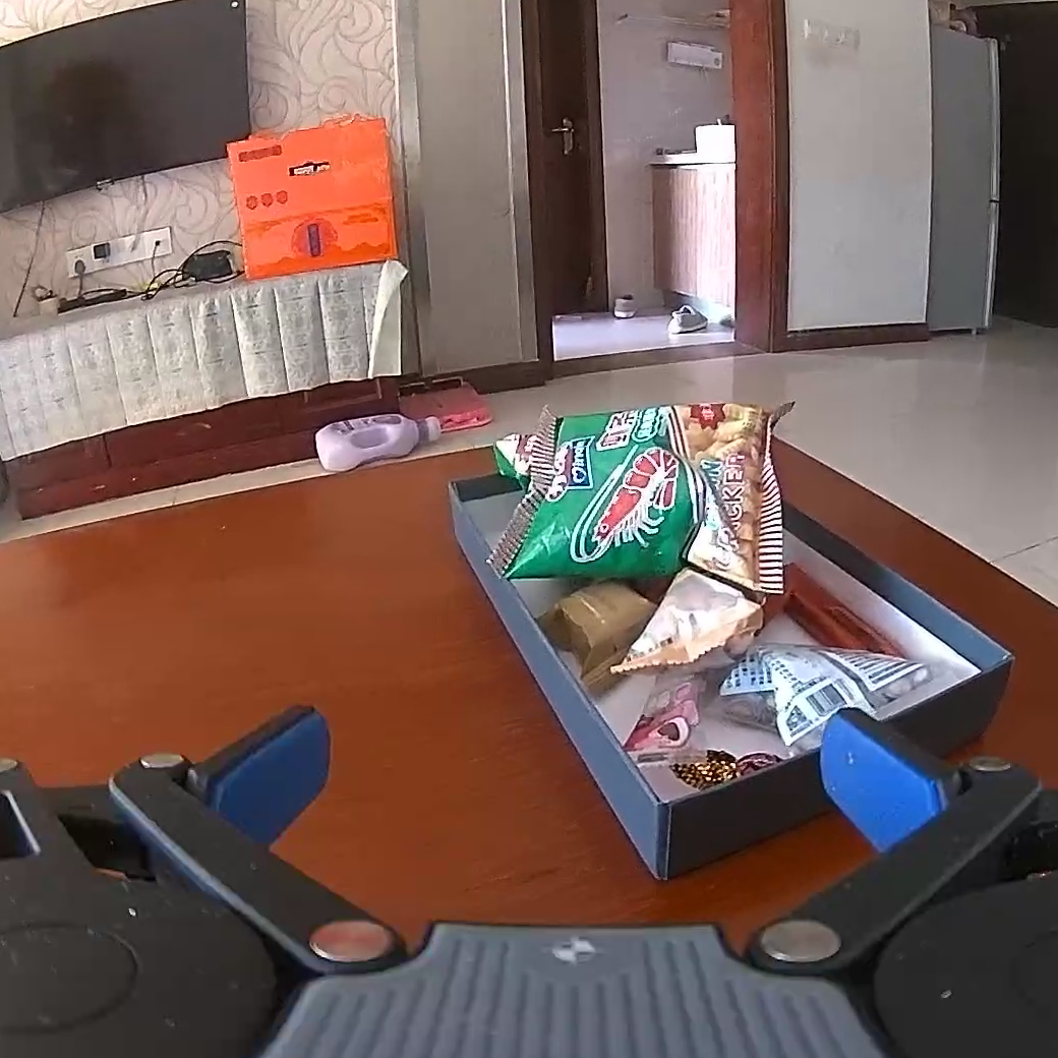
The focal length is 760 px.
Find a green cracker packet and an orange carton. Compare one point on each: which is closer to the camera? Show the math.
Green cracker packet: pixel (615, 503), depth ≈ 33.4 cm
Orange carton: pixel (310, 190), depth ≈ 169.6 cm
Depths: 33.4 < 169.6
Closer to the camera: green cracker packet
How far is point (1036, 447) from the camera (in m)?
1.895
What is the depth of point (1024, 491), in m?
1.609
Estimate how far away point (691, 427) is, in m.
0.347
